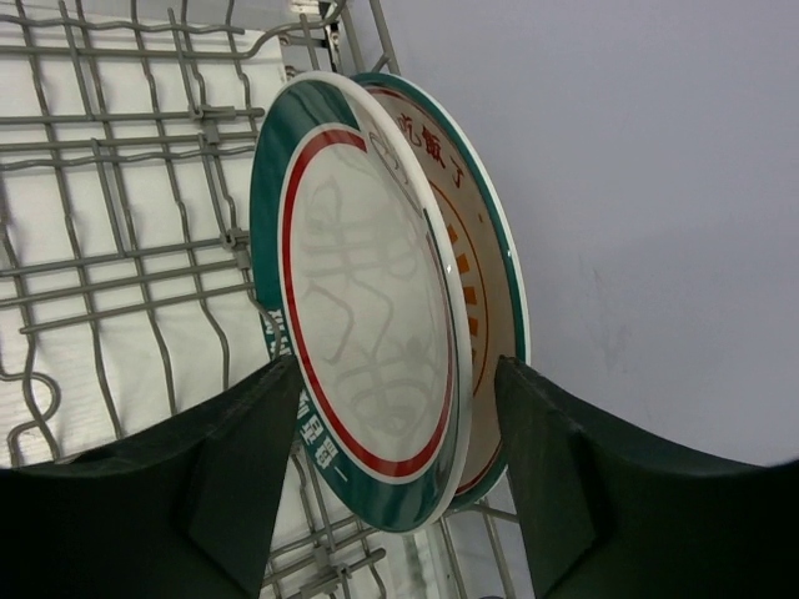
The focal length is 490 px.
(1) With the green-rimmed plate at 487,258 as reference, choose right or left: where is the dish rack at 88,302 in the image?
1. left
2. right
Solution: 1.
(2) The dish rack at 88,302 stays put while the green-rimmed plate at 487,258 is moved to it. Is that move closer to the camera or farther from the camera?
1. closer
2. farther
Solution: 2.
